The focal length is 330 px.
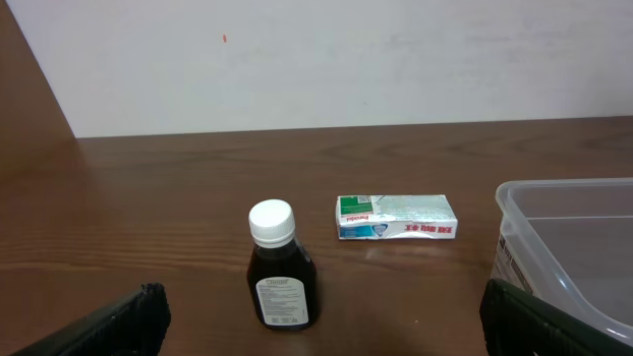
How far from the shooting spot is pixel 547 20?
1.600 ft

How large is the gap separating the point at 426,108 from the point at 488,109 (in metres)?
0.106

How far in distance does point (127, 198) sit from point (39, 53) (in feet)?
1.143

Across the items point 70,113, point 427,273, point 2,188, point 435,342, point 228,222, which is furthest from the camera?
point 70,113

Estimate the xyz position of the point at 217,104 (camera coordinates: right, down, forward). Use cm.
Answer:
(-17.9, -13.3, 59.9)

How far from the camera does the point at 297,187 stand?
44.7 centimetres

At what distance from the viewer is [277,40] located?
20.90 inches

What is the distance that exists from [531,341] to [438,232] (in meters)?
0.274

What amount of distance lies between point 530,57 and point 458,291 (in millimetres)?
427

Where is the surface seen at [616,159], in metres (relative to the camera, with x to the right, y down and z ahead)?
(0.411, -0.026, 0.448)

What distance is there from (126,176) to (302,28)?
35.9 cm

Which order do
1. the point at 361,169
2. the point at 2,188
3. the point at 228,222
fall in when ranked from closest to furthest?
the point at 228,222 → the point at 361,169 → the point at 2,188

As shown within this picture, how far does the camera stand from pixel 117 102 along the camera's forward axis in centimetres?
61.0

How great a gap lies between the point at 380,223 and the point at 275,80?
343mm

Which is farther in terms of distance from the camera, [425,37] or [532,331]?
[425,37]

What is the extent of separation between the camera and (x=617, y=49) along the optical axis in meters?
0.502

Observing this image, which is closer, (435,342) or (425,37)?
(435,342)

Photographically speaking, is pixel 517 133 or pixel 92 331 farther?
pixel 517 133

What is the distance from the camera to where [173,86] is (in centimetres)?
58.7

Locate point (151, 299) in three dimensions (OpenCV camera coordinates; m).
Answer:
(-0.044, 0.032, 0.087)

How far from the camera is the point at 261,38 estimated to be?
0.531m

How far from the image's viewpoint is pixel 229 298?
0.984 ft

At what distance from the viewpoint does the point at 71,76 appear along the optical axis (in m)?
0.590
